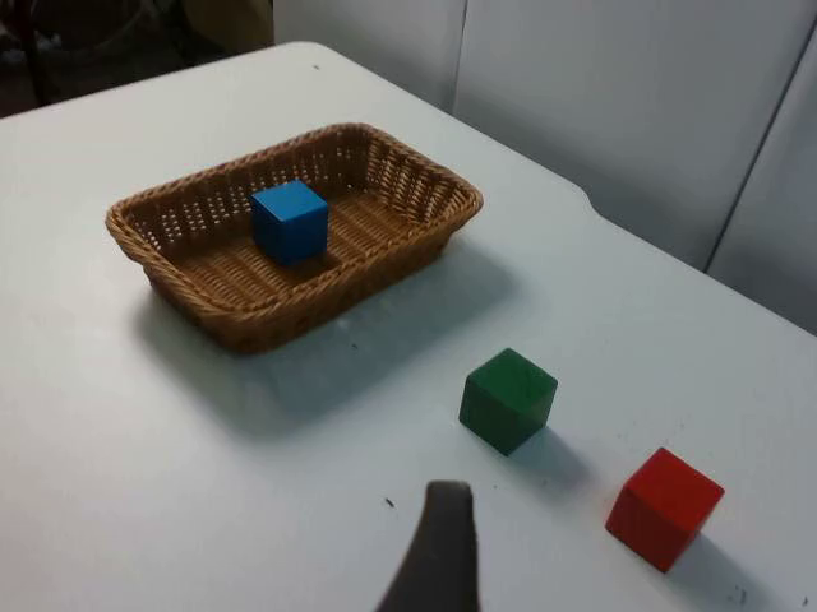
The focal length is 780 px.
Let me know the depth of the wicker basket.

0.790 m

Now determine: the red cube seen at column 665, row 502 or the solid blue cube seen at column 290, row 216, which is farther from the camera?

the solid blue cube

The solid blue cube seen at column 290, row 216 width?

0.075 m

